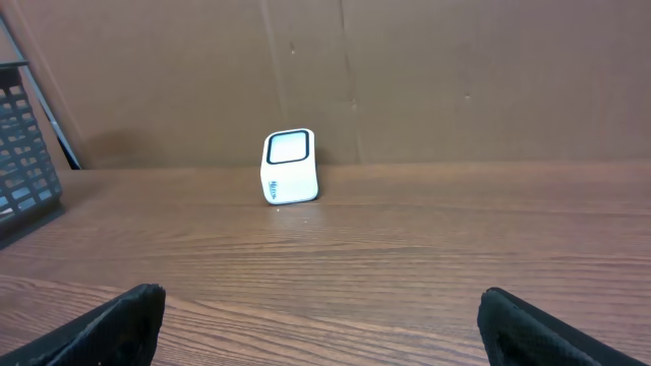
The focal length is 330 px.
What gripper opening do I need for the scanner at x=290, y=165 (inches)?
3.5
